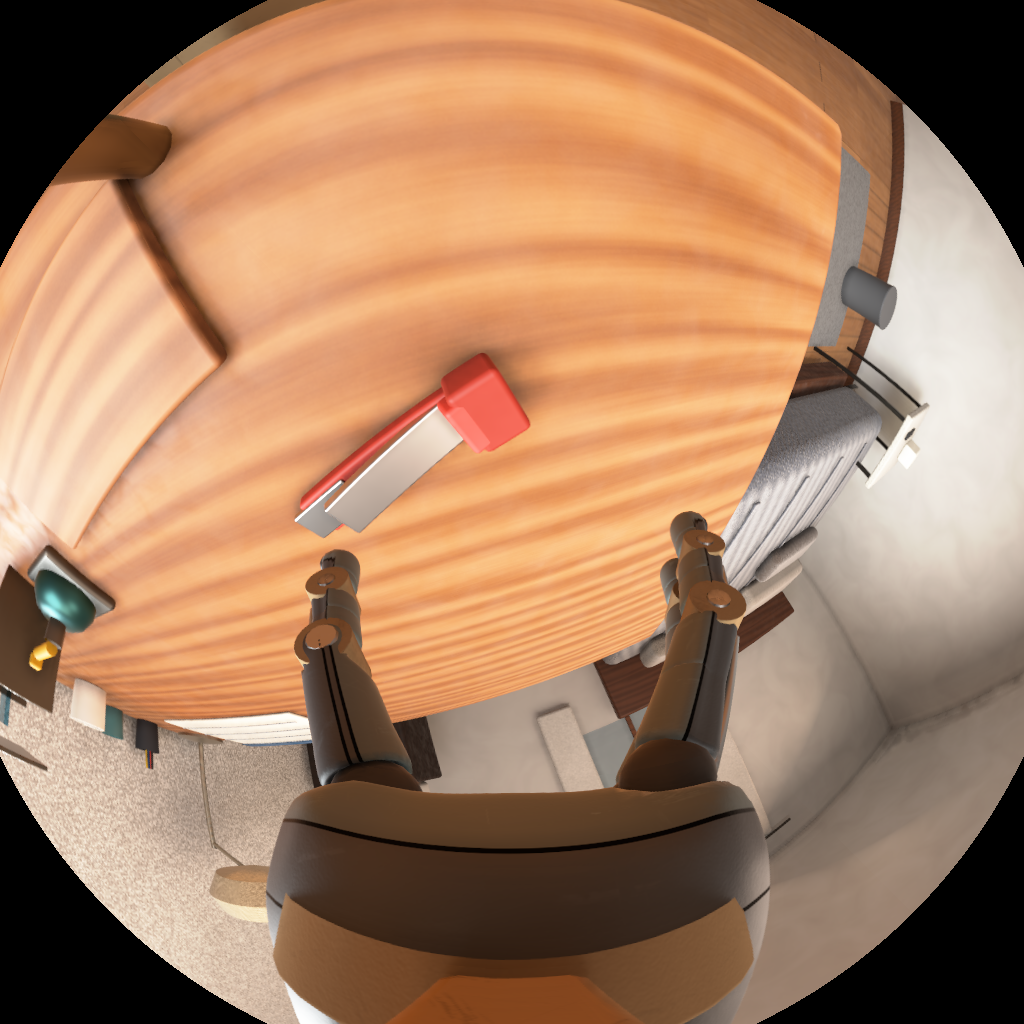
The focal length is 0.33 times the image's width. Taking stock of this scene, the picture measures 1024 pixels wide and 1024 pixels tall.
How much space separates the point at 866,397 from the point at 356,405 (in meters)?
3.036

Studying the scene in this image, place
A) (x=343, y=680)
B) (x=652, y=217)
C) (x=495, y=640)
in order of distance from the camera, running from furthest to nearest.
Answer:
(x=495, y=640) > (x=652, y=217) > (x=343, y=680)

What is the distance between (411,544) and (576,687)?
2408 millimetres

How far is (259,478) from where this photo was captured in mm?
174

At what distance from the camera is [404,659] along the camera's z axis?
0.444 meters

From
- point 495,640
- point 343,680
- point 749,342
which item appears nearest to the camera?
point 343,680

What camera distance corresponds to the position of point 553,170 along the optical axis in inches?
4.02

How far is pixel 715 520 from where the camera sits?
43.5 cm

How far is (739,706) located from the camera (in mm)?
1906

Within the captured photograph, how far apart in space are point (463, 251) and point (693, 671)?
0.579ft

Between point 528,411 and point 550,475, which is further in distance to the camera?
point 550,475

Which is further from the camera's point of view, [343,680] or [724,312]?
[724,312]

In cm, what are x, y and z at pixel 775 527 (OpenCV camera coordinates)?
(114.5, 6.7, 117.9)

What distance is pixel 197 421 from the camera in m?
0.130

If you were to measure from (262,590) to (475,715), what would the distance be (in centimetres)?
239.8

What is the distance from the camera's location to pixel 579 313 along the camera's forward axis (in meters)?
0.167

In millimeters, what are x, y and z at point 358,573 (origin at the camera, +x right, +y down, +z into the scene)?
(-55, 22, 113)

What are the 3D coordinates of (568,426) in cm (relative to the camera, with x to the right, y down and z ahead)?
(3.9, -5.9, 22.8)

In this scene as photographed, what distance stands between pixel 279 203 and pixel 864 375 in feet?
10.003

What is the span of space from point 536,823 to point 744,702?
296.3 centimetres

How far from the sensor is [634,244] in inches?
5.50

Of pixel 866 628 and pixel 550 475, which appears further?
pixel 866 628

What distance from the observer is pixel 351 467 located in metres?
0.183
